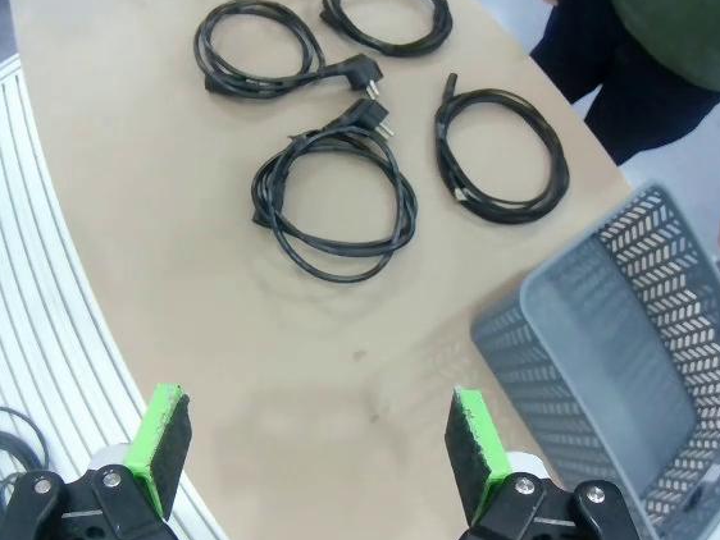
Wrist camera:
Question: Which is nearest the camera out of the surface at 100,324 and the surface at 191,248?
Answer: The surface at 191,248

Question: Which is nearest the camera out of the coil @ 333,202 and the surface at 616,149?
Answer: The coil @ 333,202

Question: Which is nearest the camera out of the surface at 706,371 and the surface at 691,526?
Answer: The surface at 691,526

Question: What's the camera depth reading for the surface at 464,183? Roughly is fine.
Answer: Around 46 cm

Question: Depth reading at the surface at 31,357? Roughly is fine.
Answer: Around 50 cm

